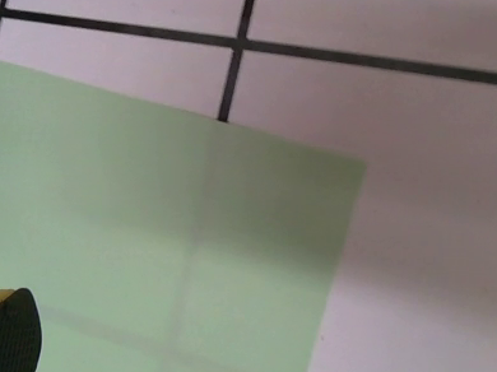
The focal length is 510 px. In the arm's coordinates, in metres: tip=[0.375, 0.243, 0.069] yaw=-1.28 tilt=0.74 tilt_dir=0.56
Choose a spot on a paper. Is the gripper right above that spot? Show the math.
Paper: at (172, 237)
Going straight down, the gripper lands at: (322, 292)
Offset right in the image ≈ -0.046 m
Offset up in the image ≈ 0.017 m
Image right, in the arm's axes = (cos(yaw), sin(yaw)) = (cos(-1.28), sin(-1.28)) = (0.287, -0.958)
Image up, in the arm's axes = (-sin(yaw), cos(yaw)) = (0.958, 0.287)
Move = offset right × image right + offset up × image up = -0.046 × (0.287, -0.958) + 0.017 × (0.958, 0.287) = (0.003, 0.049) m
New position = tip + move = (0.375, 0.243) + (0.003, 0.049) = (0.378, 0.292) m
Distance to move = √(0.003² + 0.049²) = 0.049 m
Lined up (within 0.02 m)? 0.049 ≥ 0.02, so no
